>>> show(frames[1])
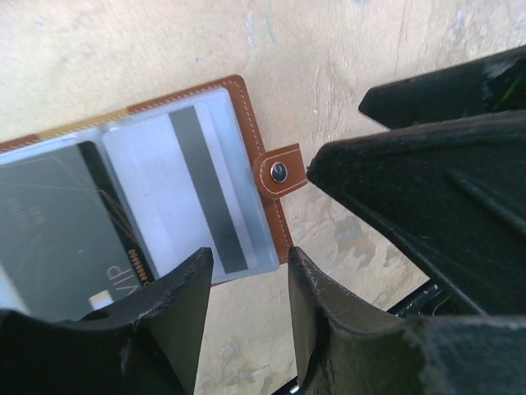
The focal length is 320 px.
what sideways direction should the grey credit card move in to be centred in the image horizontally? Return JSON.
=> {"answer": "right"}
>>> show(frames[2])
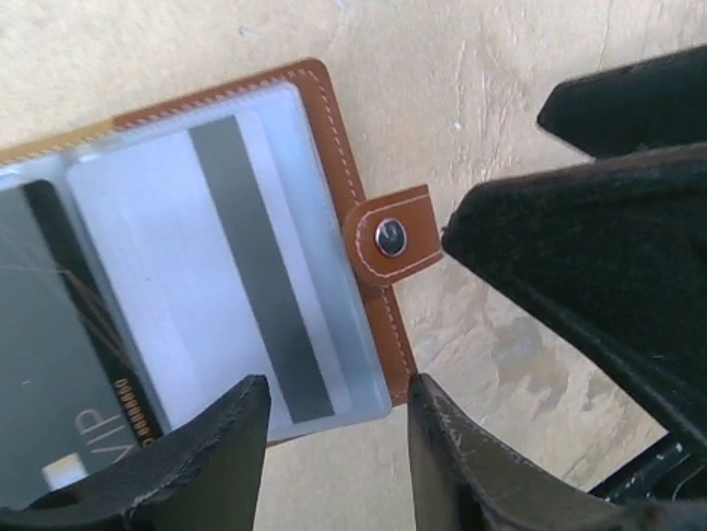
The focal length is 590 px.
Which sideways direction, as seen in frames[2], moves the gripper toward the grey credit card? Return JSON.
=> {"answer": "left"}
